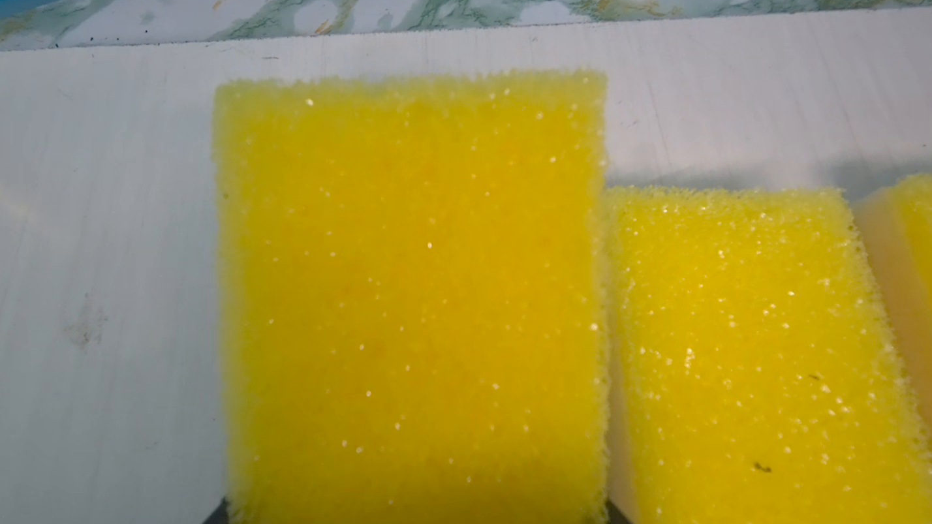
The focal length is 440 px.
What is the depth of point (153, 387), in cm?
13.4
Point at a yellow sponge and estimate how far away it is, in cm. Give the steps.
Location: (793, 504)
Endpoints: (632, 482), (910, 396)
Size in the image = sqrt((910 - 632)^2 + (482 - 396)^2) = 291 px
True size: about 7.2 cm
Distance = focal length * true size / size in the image = 440 * 7.2 / 291 = 10.9 cm
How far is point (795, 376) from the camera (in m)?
0.110
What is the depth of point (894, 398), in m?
0.108
